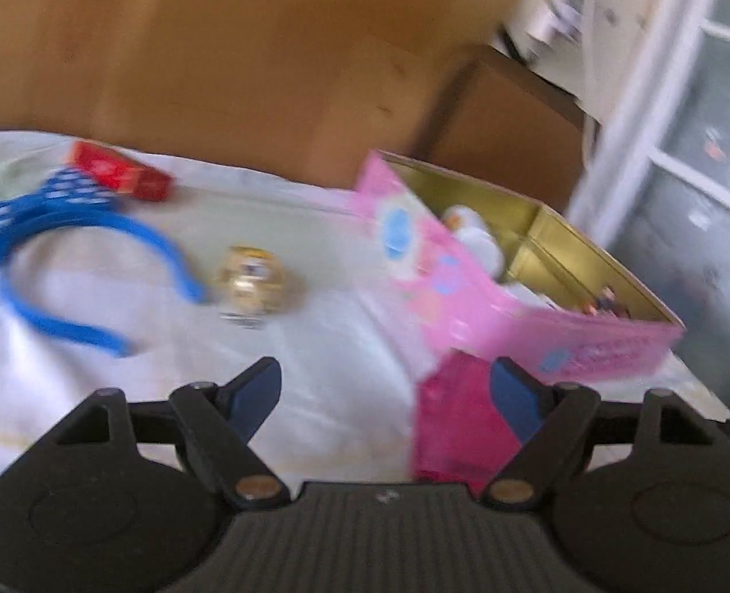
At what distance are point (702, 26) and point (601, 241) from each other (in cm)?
46.8

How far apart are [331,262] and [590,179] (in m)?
0.587

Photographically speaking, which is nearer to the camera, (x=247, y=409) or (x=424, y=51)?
(x=247, y=409)

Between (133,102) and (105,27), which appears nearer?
(105,27)

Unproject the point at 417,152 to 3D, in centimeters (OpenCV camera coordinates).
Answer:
(6.9, -19.0, 54.5)

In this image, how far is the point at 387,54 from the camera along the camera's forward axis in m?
0.454

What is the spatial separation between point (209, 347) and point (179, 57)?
0.329 metres

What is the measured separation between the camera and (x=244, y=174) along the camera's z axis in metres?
0.450

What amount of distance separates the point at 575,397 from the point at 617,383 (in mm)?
337

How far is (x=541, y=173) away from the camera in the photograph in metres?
0.641

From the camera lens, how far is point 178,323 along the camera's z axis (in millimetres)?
232

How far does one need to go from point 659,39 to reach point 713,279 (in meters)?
0.442

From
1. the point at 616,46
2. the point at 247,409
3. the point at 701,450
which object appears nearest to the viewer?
the point at 701,450

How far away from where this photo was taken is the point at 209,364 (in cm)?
21.7

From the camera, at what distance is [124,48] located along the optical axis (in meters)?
0.337

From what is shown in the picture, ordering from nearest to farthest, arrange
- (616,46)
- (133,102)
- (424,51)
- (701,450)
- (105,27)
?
1. (701,450)
2. (105,27)
3. (133,102)
4. (424,51)
5. (616,46)

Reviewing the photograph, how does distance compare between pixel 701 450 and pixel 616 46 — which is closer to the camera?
pixel 701 450

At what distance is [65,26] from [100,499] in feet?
1.537

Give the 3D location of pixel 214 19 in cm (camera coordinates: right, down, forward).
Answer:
(-15.9, -28.1, 35.6)

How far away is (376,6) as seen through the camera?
1.332 ft

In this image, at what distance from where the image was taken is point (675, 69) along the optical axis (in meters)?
0.523

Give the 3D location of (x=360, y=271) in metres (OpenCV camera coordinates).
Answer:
(-0.004, -0.022, 0.368)

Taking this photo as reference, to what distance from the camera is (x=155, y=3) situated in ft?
1.048
